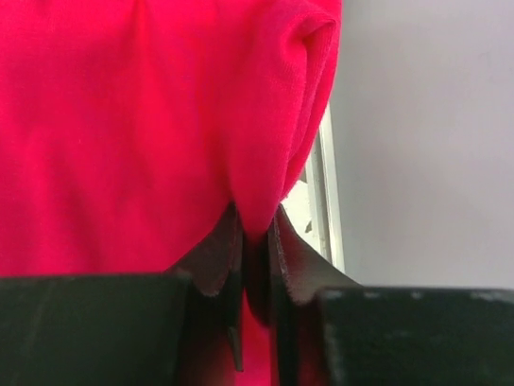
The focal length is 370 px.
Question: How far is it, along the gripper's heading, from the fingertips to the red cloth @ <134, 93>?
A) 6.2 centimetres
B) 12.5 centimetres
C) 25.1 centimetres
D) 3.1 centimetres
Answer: D

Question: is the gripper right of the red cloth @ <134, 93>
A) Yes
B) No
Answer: A

